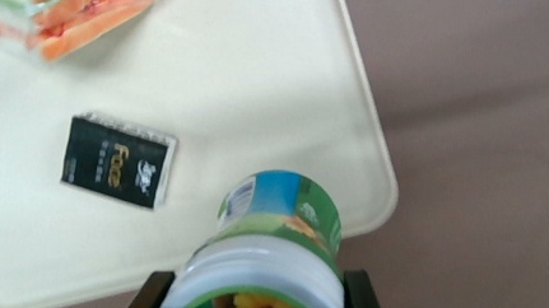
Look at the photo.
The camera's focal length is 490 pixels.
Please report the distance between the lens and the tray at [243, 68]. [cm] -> It's 35.6cm away.
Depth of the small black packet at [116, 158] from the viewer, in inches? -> The small black packet at [116, 158] sits about 13.8in away.
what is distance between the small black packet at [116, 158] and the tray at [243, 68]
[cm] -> Approximately 11.2cm.
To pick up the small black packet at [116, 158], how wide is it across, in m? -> Probably around 0.075m.
